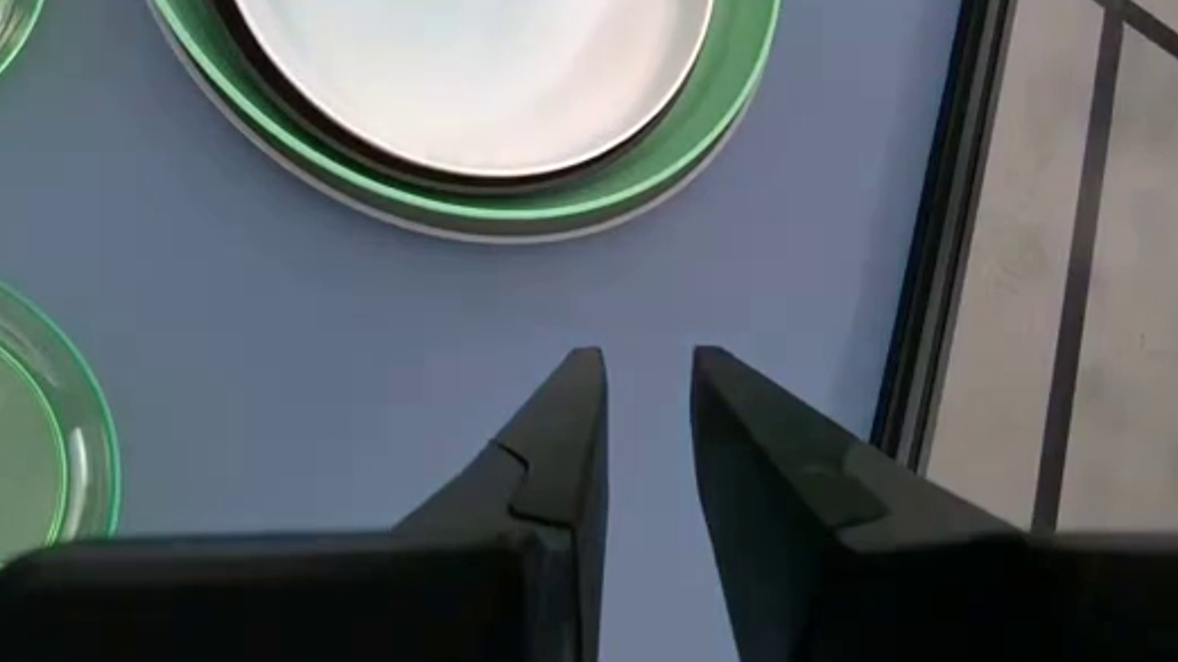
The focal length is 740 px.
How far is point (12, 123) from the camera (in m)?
0.24
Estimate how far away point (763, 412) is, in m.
0.08
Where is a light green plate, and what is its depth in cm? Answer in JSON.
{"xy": [541, 213], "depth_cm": 27.0}
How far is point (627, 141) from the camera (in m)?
0.28
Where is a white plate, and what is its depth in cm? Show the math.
Pixel: (491, 64)
Edge pixels: (256, 34), (702, 41)
Apparent size = sqrt((702 - 256)^2 + (41 - 34)^2) = 446 px
True size: about 16.8 cm
Distance from the camera = focal length * true size / apparent size = 740 * 16.8 / 446 = 27.9 cm
